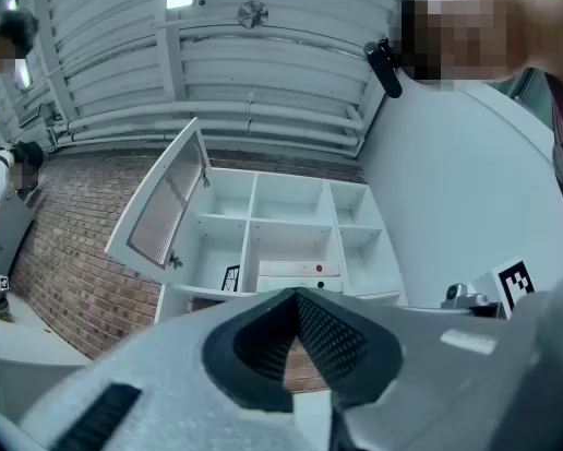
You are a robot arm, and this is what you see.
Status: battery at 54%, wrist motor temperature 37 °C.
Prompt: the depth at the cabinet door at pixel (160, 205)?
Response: 49.7 centimetres

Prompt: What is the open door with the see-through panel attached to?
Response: The white shelving cabinet

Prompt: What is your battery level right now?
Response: My battery level is at 54%.

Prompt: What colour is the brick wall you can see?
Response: Brown

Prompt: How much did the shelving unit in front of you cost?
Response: I can't tell from the photo

